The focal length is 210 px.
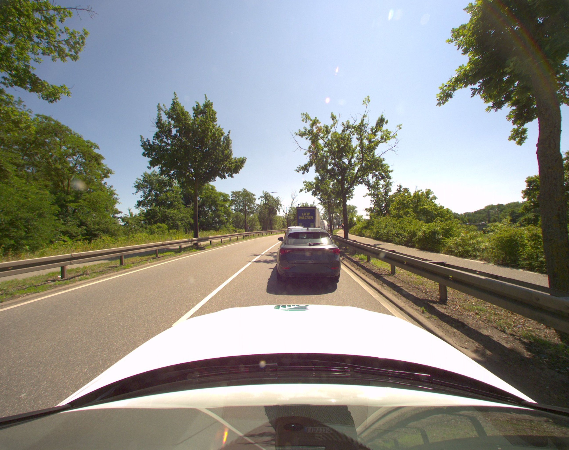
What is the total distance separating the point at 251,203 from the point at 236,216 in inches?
438

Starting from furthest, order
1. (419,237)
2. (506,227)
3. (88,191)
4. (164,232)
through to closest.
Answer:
(164,232) → (88,191) → (419,237) → (506,227)

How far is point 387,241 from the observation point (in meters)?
15.0

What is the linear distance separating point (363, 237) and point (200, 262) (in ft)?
52.8

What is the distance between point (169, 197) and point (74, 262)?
27.7 metres

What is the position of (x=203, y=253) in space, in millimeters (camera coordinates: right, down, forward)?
(-4861, 1656, 12154)

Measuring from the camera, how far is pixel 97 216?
24093 millimetres

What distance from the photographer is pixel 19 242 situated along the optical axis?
1166 cm

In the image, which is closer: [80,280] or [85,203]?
[80,280]

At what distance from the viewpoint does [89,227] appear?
18.9m

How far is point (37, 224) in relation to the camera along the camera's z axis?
1202 centimetres

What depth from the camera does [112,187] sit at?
27.1 meters

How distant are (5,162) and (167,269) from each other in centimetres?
1565

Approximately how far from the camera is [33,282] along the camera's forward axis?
5.68 m

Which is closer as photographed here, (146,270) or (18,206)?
(146,270)

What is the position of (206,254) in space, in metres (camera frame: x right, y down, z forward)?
(-4.48, 1.64, 11.58)

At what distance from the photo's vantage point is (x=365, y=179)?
1458 centimetres

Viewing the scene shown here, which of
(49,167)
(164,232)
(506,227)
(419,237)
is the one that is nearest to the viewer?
(506,227)

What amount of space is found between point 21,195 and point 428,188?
29665 millimetres

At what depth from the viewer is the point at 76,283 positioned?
560 centimetres

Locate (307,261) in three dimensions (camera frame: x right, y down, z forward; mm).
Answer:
(439, 873, 4967)

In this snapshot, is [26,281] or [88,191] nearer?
[26,281]

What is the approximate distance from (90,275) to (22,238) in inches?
456
